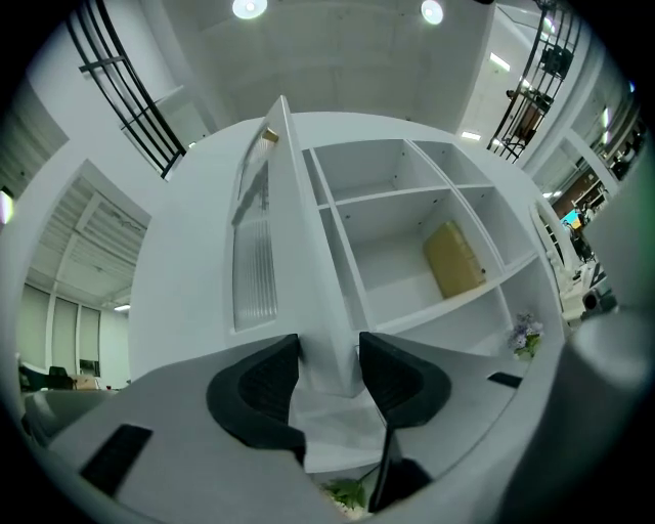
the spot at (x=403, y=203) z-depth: 17.0 inches
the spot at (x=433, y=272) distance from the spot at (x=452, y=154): 24.3 inches
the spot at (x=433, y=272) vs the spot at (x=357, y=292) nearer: the spot at (x=357, y=292)
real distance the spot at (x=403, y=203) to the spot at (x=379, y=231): 5.9 inches
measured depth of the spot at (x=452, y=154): 21.4 inches
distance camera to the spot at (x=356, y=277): 12.3 inches
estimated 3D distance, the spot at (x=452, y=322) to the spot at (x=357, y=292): 18.9 inches
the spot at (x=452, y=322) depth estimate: 18.5 inches
